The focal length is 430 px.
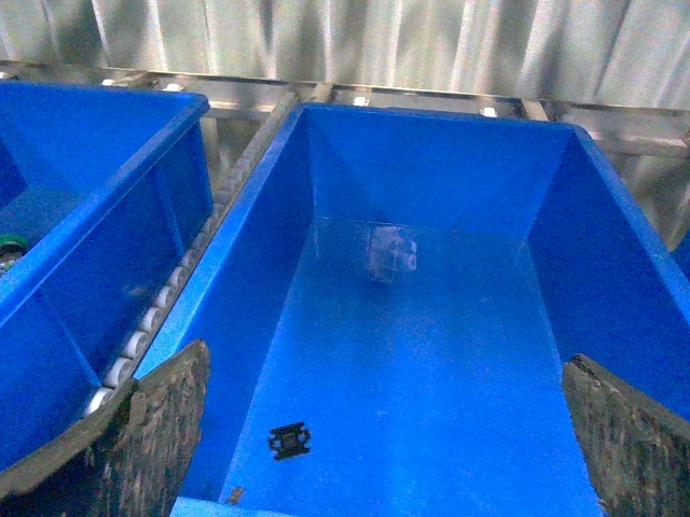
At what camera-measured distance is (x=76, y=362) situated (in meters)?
0.380

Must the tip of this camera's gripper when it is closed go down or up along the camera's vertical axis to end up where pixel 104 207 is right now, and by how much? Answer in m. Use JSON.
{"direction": "up", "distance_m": 0.071}

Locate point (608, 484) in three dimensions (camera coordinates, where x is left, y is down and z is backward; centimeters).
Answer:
(-5.3, 4.4, -8.6)

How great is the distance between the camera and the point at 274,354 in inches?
18.41

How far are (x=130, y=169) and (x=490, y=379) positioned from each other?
1.372ft

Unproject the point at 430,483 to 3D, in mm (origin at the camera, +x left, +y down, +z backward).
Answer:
(-74, 188, -368)

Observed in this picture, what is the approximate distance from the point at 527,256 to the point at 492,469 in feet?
1.086

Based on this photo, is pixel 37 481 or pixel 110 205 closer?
pixel 37 481

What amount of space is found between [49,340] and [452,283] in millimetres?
440

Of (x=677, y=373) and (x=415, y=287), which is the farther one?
(x=415, y=287)

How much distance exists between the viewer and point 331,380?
1.451 feet

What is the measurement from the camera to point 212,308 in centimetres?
31.6

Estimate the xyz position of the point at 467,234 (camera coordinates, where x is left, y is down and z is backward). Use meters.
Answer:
(-0.185, -0.046, -0.650)

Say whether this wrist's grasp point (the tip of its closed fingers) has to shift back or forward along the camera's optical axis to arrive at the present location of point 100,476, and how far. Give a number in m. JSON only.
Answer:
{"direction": "back", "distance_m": 0.034}

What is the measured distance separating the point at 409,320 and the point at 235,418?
0.754 feet

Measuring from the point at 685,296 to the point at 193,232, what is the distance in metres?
0.535

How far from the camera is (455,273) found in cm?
58.2

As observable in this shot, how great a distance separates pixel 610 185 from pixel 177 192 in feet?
1.615

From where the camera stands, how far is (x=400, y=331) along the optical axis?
0.500 metres

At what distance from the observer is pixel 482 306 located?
0.535 m

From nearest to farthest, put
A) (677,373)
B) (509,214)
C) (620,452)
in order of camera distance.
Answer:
(620,452), (677,373), (509,214)

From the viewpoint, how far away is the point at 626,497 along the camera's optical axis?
0.270ft

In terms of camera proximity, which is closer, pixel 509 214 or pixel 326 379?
pixel 326 379

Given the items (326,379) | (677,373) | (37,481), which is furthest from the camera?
(326,379)

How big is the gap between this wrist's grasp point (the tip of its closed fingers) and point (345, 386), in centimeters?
35.2

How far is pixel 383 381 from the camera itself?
1.459 ft

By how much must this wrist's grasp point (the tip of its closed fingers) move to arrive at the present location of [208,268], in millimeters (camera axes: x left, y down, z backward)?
(111, -18, -221)
